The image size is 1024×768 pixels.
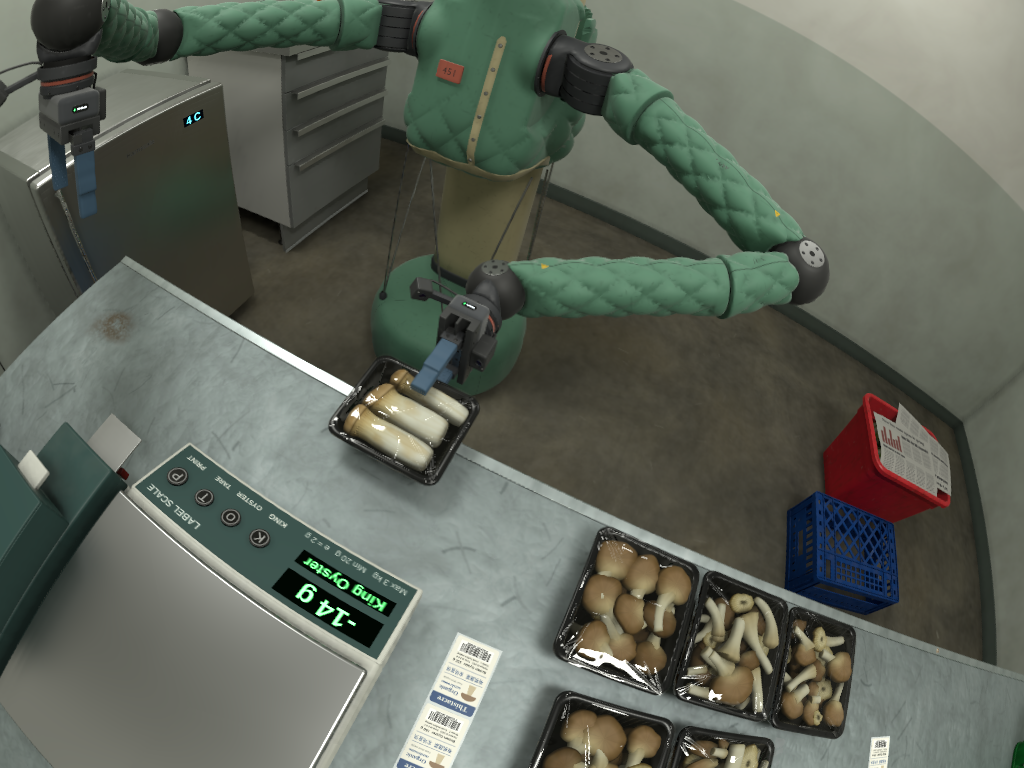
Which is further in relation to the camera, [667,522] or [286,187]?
[286,187]

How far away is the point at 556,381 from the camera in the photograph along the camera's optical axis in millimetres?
1708

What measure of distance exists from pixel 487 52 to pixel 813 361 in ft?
7.270

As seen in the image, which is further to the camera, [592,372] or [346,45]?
[592,372]

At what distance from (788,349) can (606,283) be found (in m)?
2.021

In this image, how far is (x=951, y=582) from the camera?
150.6 centimetres

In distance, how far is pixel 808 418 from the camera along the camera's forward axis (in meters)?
1.909

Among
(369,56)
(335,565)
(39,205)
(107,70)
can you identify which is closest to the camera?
(335,565)

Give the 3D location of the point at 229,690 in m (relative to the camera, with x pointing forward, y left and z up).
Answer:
(0.273, 0.220, -0.239)

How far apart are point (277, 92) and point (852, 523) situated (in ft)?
8.277

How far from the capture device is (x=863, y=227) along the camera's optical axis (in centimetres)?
182.5

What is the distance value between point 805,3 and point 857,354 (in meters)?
1.917

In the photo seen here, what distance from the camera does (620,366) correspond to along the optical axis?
182.3 centimetres

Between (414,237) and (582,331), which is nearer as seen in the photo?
(582,331)

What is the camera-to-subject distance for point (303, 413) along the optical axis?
1.762 feet

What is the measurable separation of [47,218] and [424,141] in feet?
3.010

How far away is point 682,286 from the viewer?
634 mm

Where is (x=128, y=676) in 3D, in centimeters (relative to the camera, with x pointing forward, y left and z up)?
(24.8, 31.3, -23.9)

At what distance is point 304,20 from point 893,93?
223.5 cm

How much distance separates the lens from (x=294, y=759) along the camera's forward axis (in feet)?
0.836

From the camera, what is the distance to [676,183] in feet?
7.031

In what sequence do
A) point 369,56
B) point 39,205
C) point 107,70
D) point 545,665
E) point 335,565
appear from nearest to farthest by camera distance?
point 335,565, point 545,665, point 39,205, point 107,70, point 369,56

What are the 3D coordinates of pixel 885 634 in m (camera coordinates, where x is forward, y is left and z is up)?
(0.498, -0.567, -0.381)
